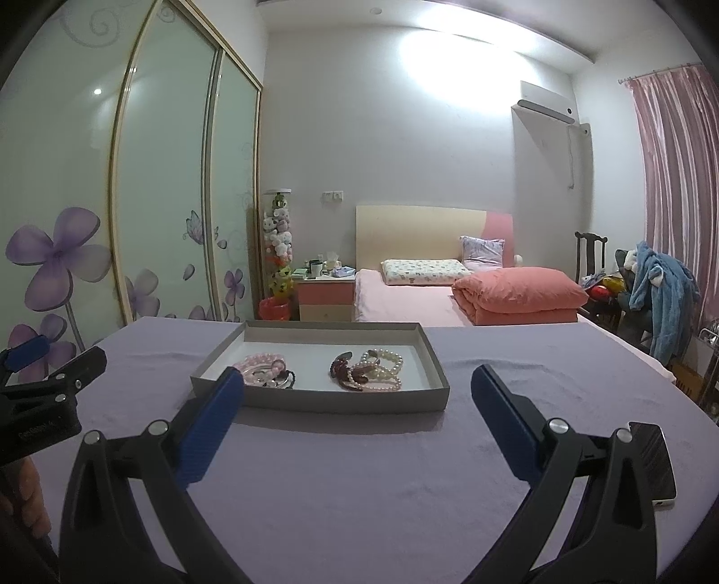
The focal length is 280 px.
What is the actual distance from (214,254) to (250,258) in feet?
2.09

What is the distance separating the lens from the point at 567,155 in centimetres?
206.9

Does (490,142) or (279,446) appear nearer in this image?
(279,446)

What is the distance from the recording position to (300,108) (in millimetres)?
2033

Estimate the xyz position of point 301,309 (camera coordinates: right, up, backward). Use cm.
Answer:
(-45.6, -12.8, -216.7)

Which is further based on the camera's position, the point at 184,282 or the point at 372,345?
the point at 184,282

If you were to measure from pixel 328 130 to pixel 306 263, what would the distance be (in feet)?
3.98

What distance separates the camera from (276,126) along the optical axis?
207.5 cm

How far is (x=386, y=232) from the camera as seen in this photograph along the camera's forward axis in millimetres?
2268

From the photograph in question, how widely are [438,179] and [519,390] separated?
2.25m

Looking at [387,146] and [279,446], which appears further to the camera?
[387,146]

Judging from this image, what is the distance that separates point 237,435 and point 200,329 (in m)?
0.34

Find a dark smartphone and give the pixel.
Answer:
(651, 462)

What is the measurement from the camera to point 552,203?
221.7 centimetres

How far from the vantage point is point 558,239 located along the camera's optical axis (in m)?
2.31

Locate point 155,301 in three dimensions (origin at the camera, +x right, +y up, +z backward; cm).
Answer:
(-94.1, -3.9, -102.9)

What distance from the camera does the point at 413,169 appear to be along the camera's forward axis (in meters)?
2.19

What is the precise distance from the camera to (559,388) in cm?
30.8
